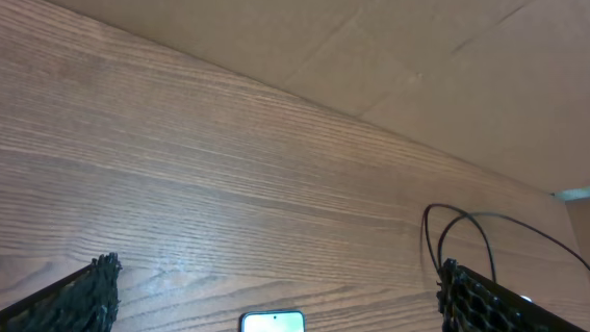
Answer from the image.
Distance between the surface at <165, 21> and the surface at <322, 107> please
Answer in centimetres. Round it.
about 25 centimetres
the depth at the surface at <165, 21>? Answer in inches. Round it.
about 14 inches
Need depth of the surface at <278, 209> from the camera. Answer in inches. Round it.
about 16 inches
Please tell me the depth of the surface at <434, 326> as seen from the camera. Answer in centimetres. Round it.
about 50 centimetres
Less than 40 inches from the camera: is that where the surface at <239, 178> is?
yes
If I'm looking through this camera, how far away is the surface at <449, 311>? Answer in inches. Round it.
about 4 inches
